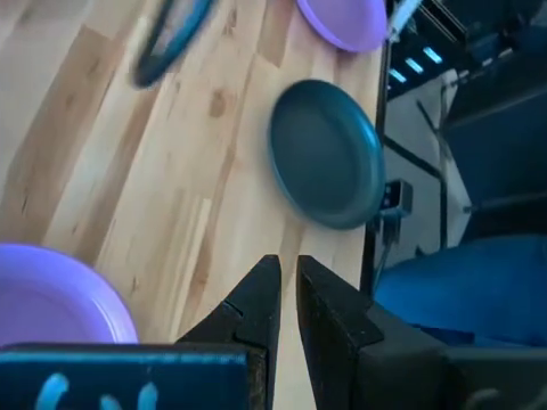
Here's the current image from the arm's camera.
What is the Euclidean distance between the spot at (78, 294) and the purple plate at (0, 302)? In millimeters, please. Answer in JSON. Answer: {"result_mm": 52}
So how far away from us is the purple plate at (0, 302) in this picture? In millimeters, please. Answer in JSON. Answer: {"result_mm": 261}
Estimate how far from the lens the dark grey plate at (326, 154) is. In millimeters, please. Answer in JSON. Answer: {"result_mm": 497}
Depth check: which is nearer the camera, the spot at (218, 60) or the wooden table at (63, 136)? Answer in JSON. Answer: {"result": "wooden table at (63, 136)"}
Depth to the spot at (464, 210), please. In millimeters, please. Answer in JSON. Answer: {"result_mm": 2475}
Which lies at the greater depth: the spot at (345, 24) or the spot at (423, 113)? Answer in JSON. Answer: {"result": "spot at (423, 113)"}
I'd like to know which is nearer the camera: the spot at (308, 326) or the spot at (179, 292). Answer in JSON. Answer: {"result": "spot at (308, 326)"}
